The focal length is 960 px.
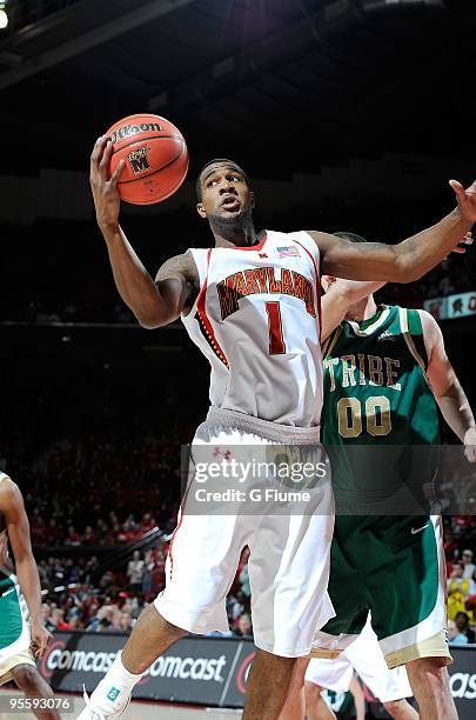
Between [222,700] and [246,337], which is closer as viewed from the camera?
[246,337]

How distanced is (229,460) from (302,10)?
14.5 meters

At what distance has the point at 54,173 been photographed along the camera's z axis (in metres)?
23.8

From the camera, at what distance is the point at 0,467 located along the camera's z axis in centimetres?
2039

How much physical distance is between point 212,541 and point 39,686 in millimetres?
1911

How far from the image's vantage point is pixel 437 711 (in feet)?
12.0

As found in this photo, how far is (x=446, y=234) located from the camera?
3.41 meters

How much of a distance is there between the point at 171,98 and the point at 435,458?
16418mm

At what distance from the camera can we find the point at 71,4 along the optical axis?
54.9 feet

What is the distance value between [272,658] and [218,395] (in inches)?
37.6

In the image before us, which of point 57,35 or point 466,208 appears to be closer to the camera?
point 466,208

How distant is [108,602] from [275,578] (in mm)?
9806

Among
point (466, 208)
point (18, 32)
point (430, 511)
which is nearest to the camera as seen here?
point (466, 208)

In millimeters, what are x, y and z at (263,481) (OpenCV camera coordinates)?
(91, 428, 3391)

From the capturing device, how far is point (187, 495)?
3.46 m

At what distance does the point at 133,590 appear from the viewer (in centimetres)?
1373

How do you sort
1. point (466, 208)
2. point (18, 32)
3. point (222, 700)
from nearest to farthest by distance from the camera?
point (466, 208)
point (222, 700)
point (18, 32)

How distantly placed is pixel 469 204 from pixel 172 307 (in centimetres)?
109

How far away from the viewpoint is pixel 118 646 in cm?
919

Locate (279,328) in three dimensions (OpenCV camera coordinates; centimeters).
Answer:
(15, -11, 349)

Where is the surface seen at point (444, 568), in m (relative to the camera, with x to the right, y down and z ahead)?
(0.86, 0.87, 4.02)

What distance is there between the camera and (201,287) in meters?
3.57

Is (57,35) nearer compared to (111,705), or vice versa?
(111,705)
